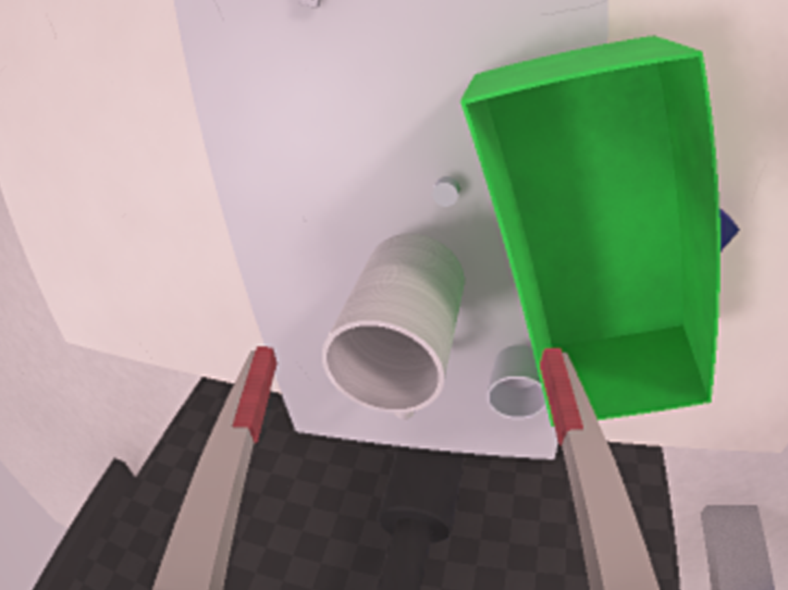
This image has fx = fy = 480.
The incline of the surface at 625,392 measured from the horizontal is 90 deg.
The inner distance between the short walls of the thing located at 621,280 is 19.8 centimeters.
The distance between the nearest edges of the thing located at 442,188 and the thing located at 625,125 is 3.0 centimeters.
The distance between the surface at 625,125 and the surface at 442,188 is 11.5 centimeters.
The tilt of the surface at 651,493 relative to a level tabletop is 90 deg.
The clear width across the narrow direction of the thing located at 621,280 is 10.1 centimeters.
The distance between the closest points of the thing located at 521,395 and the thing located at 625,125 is 0.6 centimeters.
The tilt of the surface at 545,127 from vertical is 90 deg.
